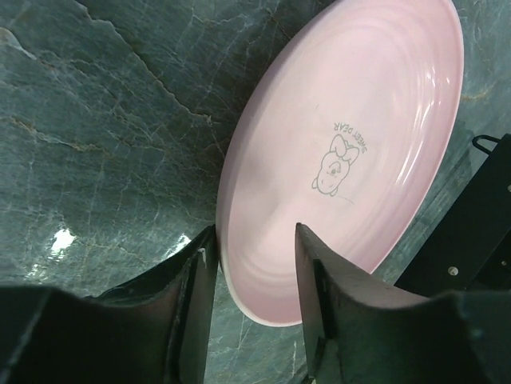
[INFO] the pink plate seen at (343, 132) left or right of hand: right
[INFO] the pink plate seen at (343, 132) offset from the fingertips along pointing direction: 64 millimeters
